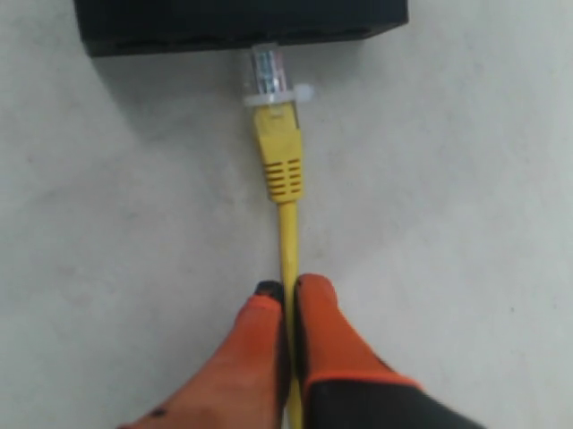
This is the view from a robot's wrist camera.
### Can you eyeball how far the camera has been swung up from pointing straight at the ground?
23°.

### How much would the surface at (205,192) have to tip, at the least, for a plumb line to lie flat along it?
90°.

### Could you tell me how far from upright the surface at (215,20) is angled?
79°.

